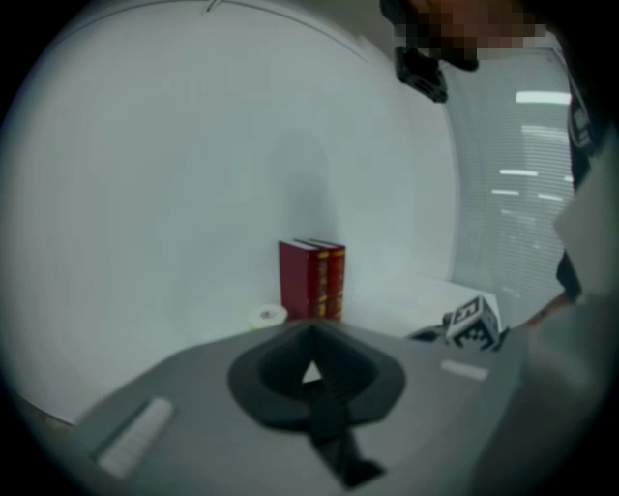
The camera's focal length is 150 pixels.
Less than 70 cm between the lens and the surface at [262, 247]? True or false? True.
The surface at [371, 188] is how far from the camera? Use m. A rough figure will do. Around 0.59 m.
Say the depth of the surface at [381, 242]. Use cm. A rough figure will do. It's about 69 cm away.
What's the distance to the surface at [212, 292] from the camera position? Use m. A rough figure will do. It's 0.33 m away.
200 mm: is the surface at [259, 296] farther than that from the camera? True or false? True.
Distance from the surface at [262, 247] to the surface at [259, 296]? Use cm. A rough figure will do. 15 cm
